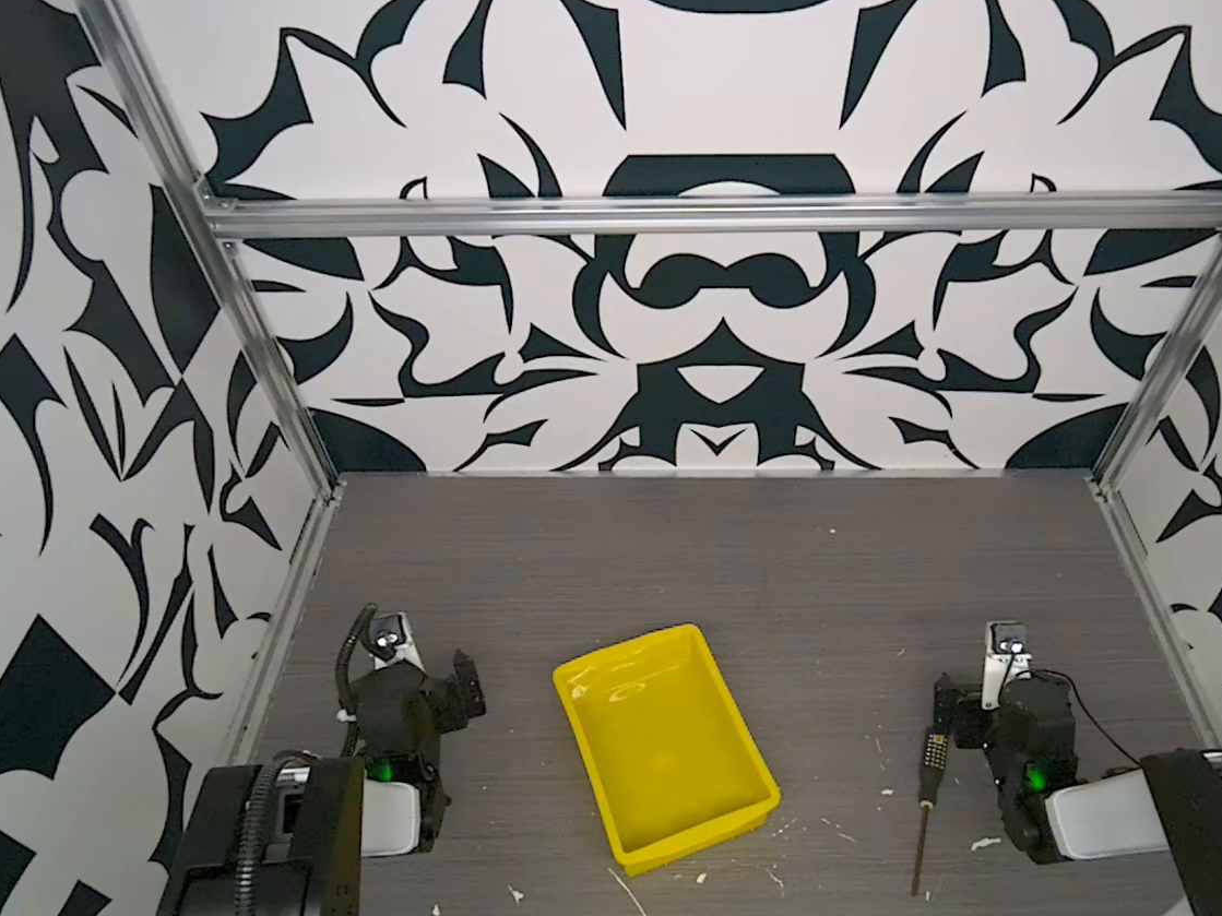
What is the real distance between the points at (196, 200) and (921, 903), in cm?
109.2
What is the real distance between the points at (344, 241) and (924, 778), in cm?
92.3
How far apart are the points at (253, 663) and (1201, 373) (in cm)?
129.5
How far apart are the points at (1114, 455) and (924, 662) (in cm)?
48.0
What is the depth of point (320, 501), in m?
1.28
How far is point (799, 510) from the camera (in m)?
1.25
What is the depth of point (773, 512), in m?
1.26
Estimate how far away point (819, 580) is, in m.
1.14
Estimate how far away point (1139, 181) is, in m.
0.95
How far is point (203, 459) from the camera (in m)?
0.99
